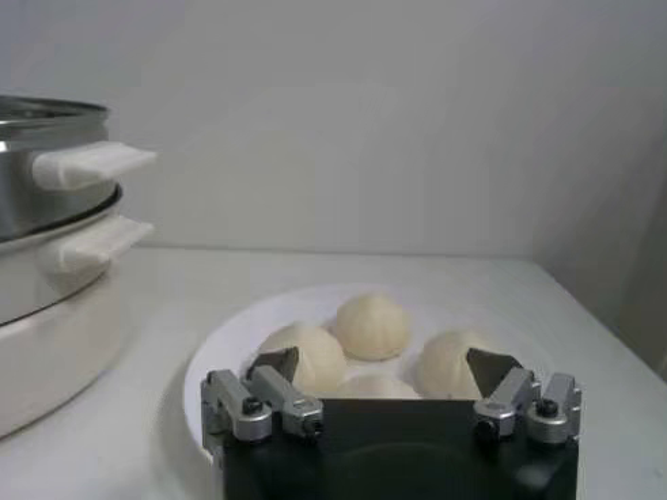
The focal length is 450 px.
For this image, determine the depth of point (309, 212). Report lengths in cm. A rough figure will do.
Looking through the camera, point (309, 212) is about 71 centimeters away.
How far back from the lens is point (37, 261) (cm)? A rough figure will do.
The distance from the camera to point (37, 261) is 32 centimeters.
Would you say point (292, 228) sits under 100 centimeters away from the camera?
yes
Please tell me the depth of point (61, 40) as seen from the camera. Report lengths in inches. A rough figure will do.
The camera sees point (61, 40) at a depth of 24 inches.
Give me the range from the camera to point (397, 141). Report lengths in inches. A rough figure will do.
In this image, the depth of point (397, 141) is roughly 26 inches.
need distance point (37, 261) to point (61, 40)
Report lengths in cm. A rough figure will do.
The distance of point (37, 261) from point (61, 40) is about 44 centimeters.
